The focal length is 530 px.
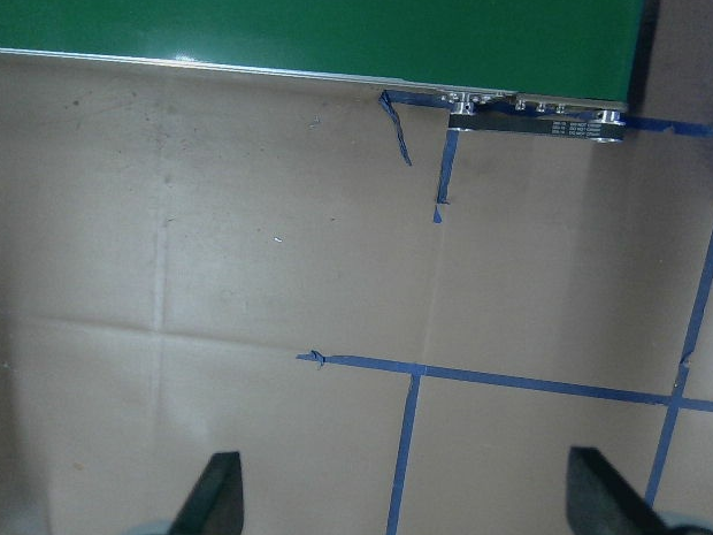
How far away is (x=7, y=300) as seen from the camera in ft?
1.685

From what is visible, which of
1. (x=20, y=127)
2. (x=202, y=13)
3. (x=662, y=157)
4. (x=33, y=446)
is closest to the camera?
(x=202, y=13)

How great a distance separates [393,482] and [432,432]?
2.60 inches

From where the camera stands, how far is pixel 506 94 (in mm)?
377

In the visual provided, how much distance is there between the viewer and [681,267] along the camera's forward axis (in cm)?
46.4

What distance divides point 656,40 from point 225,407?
49.7 cm

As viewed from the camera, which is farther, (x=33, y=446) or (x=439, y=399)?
(x=33, y=446)

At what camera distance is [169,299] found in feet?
1.648

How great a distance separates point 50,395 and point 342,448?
0.293 m

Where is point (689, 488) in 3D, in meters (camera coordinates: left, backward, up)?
(-0.317, -0.502, -0.211)

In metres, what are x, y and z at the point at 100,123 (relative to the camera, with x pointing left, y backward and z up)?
(0.226, -0.475, 0.127)

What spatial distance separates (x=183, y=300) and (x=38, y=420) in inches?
7.95

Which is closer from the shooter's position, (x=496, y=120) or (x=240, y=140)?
(x=496, y=120)

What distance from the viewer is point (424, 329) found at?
1.610ft

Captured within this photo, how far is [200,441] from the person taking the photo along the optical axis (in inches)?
20.81

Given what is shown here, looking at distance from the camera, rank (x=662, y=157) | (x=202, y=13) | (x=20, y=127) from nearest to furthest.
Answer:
(x=202, y=13), (x=662, y=157), (x=20, y=127)

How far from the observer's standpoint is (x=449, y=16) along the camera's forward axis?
14.72 inches

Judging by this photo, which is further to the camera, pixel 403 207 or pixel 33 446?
pixel 33 446

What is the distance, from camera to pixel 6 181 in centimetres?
49.1

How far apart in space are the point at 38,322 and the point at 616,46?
21.61 inches

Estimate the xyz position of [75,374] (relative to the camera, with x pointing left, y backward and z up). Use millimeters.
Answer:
(274, -524, -104)

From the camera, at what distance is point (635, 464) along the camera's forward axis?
0.502 metres

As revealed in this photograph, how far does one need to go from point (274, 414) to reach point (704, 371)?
0.400 metres
